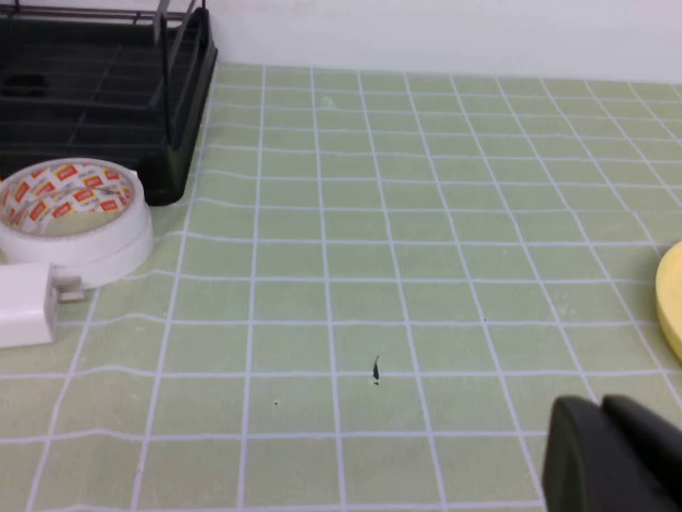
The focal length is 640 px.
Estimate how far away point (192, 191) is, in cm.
45.9
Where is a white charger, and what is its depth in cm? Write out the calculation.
Location: (28, 305)
Edge pixels: (42, 264), (42, 344)
Span in pixels = 344 - 264 = 80 px
Actual span ≈ 4.3 cm
Depth = focal length · actual span / span in pixels = 640 · 4.3 / 80 = 34.4 cm
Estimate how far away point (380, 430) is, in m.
0.331
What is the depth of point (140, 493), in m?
0.298
